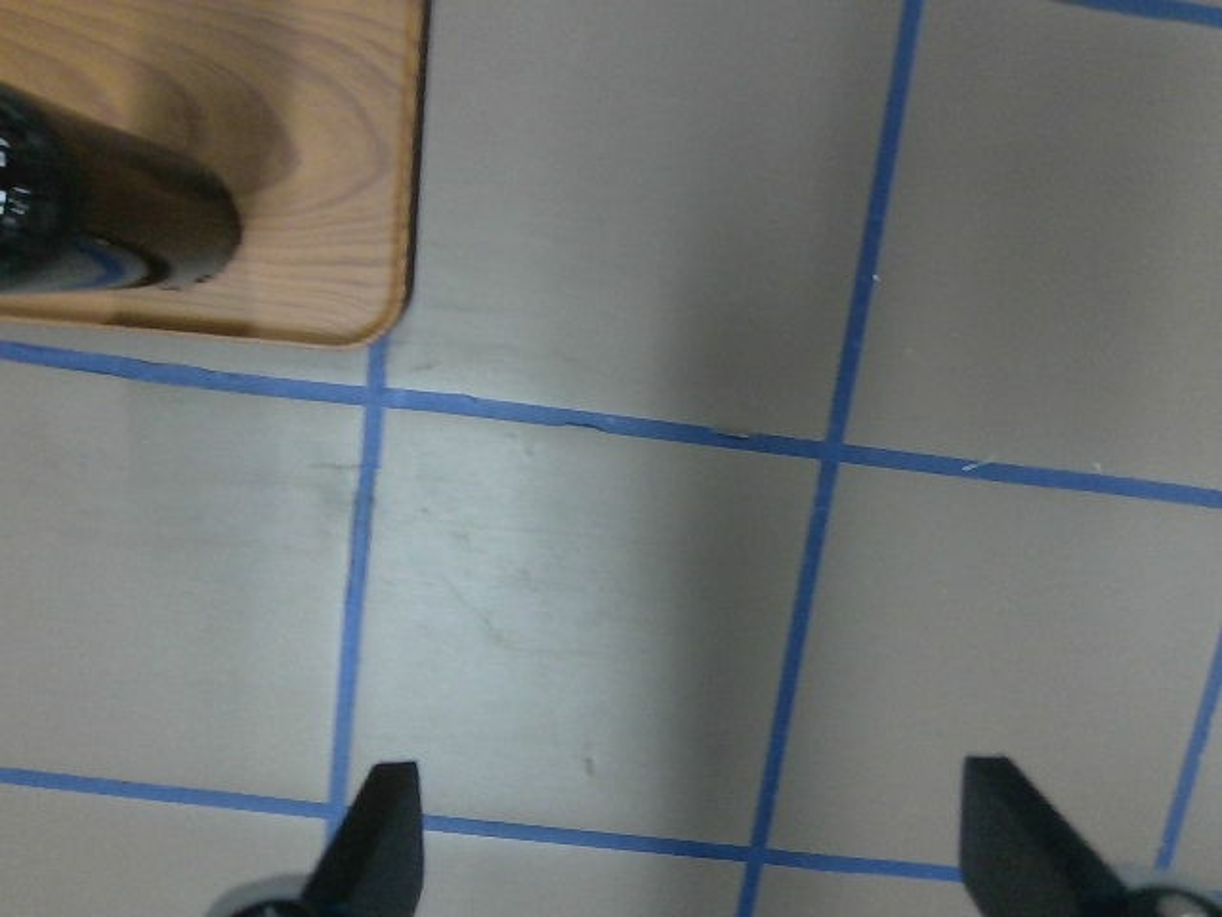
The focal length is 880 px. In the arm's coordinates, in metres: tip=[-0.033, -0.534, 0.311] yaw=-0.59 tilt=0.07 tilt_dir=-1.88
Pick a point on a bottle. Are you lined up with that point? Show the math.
Bottle: at (104, 211)
Where the gripper would land: (629, 471)
Offset right in the image ≈ -0.191 m
Offset up in the image ≈ 0.120 m
Image right, in the arm's axes = (cos(yaw), sin(yaw)) = (cos(-0.59), sin(-0.59)) = (0.831, -0.556)
Image up, in the arm's axes = (-sin(yaw), cos(yaw)) = (0.556, 0.831)
Move = offset right × image right + offset up × image up = -0.191 × (0.831, -0.556) + 0.120 × (0.556, 0.831) = (-0.092, 0.206) m
Goal = tip + move = (-0.033, -0.534) + (-0.092, 0.206) = (-0.125, -0.328) m
Length of the move = √((-0.092)² + 0.206²) = 0.226 m
Lined up (within 0.02 m)? 0.226 ≥ 0.02, so no
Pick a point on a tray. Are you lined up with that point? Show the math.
Tray: at (287, 94)
Where the gripper would land: (629, 471)
Offset right in the image ≈ -0.165 m
Offset up in the image ≈ 0.188 m
Image right, in the arm's axes = (cos(yaw), sin(yaw)) = (cos(-0.59), sin(-0.59)) = (0.831, -0.556)
Image up, in the arm's axes = (-sin(yaw), cos(yaw)) = (0.556, 0.831)
Move = offset right × image right + offset up × image up = -0.165 × (0.831, -0.556) + 0.188 × (0.556, 0.831) = (-0.033, 0.248) m
Goal = tip + move = (-0.033, -0.534) + (-0.033, 0.248) = (-0.066, -0.286) m
Length of the move = √((-0.033)² + 0.248²) = 0.250 m
Lined up (within 0.02 m)? 0.250 ≥ 0.02, so no
